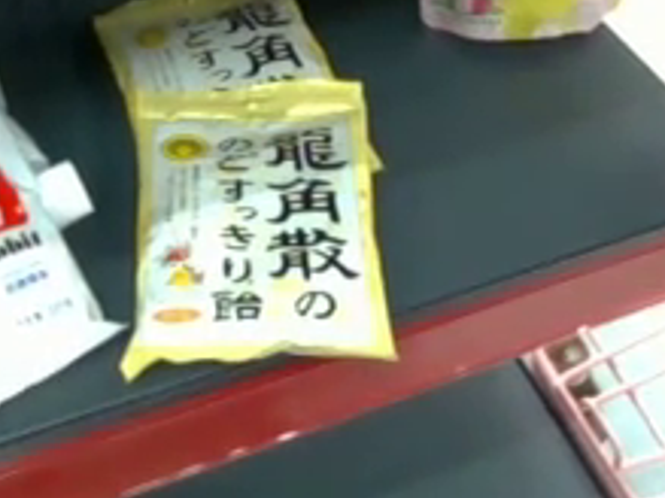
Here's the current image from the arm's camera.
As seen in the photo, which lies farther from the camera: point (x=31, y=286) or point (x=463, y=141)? Point (x=463, y=141)
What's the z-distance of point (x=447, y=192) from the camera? 565 mm
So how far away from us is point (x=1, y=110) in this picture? 520 mm
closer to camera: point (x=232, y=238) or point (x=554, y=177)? Point (x=232, y=238)
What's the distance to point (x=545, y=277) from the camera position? 537 mm
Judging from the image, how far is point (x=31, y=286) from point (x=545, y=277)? 264 mm
